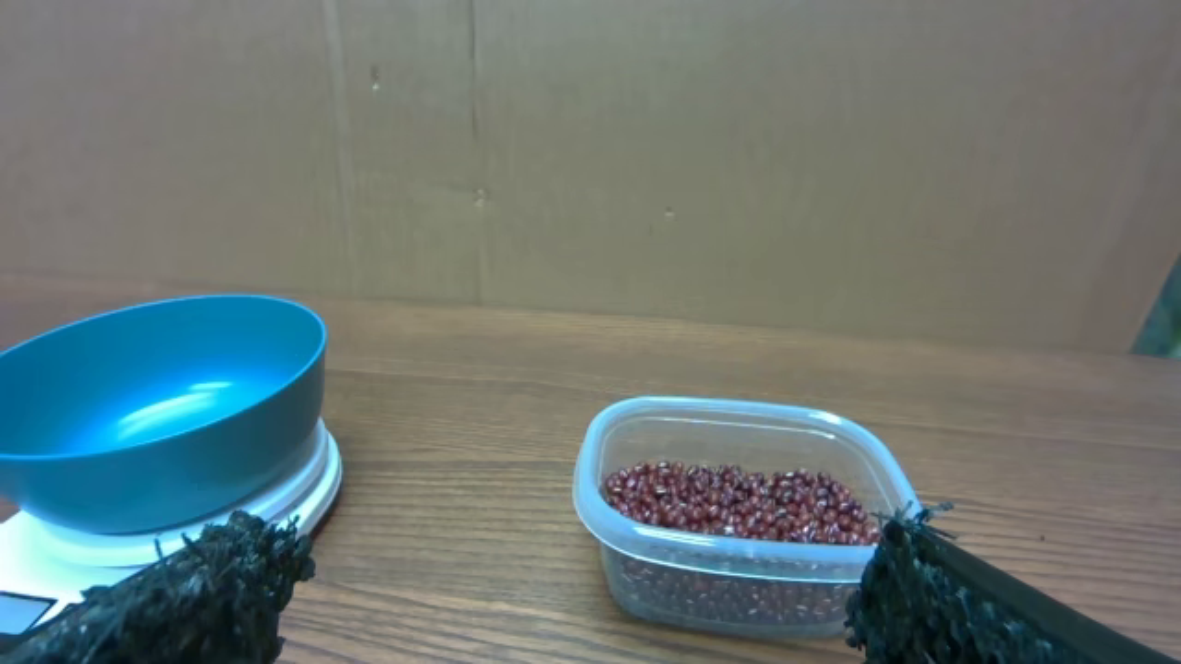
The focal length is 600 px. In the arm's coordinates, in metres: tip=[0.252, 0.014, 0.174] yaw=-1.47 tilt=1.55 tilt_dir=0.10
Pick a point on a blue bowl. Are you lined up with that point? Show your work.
Blue bowl: pixel (161, 397)
Spot straight below the gripper: below the picture
Error right in the picture ≈ -0.266 m
Error up in the picture ≈ 0.247 m
Picture right, in the arm's axes = (cos(yaw), sin(yaw)) = (cos(-1.47), sin(-1.47)) = (0.101, -0.995)
Picture up, in the arm's axes = (-sin(yaw), cos(yaw)) = (0.995, 0.101)
Move = error right · picture right + error up · picture up = -0.266 · (0.101, -0.995) + 0.247 · (0.995, 0.101) = (0.219, 0.290) m
Target = tip + move = (0.252, 0.014) + (0.219, 0.290) = (0.471, 0.304) m
Distance to move = √(0.219² + 0.290²) = 0.363 m
Lined up (within 0.02 m)? 0.363 ≥ 0.02, so no
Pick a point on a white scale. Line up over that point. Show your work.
White scale: pixel (59, 561)
Spot straight below the gripper: below the picture
Error right in the picture ≈ -0.248 m
Error up in the picture ≈ 0.135 m
Picture right, in the arm's axes = (cos(yaw), sin(yaw)) = (cos(-1.47), sin(-1.47)) = (0.101, -0.995)
Picture up, in the arm's axes = (-sin(yaw), cos(yaw)) = (0.995, 0.101)
Move = error right · picture right + error up · picture up = -0.248 · (0.101, -0.995) + 0.135 · (0.995, 0.101) = (0.109, 0.260) m
Target = tip + move = (0.252, 0.014) + (0.109, 0.260) = (0.361, 0.274) m
Distance to move = √(0.109² + 0.260²) = 0.282 m
Lined up to begin with (within 0.02 m)? 0.282 ≥ 0.02, so no
